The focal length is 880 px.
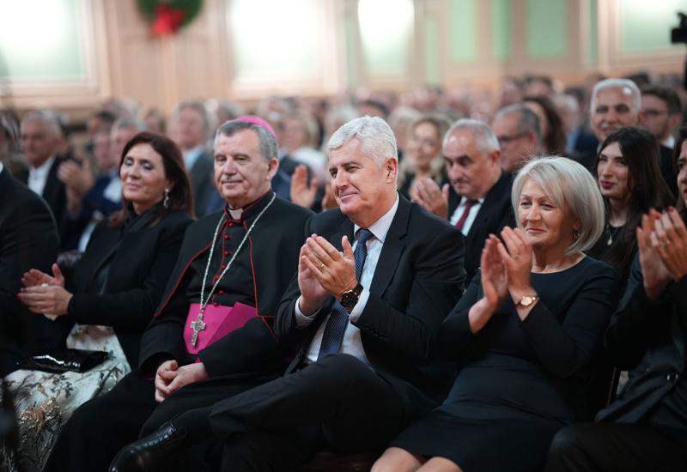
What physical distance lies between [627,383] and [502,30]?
11.2 metres

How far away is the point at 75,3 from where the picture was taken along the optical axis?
1038cm

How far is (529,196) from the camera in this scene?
258 centimetres

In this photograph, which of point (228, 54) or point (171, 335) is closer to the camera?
point (171, 335)

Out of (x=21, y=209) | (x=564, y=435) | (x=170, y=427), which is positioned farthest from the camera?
(x=21, y=209)

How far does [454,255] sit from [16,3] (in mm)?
8738

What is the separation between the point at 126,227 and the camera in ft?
12.1

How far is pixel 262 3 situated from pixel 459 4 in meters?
3.02

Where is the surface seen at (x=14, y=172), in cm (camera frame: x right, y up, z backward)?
(-174, 34, -465)

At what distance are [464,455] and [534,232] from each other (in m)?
0.68

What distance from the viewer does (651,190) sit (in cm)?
306

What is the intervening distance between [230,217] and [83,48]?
798 cm

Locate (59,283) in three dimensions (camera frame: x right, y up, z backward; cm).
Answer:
(-115, -19, -356)

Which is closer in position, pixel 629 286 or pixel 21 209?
pixel 629 286

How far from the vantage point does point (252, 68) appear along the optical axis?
40.0 ft

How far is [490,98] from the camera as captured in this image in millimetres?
11500

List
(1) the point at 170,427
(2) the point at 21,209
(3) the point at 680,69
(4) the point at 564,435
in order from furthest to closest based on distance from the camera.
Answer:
1. (3) the point at 680,69
2. (2) the point at 21,209
3. (1) the point at 170,427
4. (4) the point at 564,435

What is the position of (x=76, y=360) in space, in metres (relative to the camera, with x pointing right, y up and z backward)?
(-1.00, -0.47, -3.30)

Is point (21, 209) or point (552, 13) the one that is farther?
point (552, 13)

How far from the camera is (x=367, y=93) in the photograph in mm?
10664

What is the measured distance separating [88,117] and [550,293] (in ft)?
29.1

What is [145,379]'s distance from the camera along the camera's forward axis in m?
3.24

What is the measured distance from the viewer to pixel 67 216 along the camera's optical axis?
5.18 meters
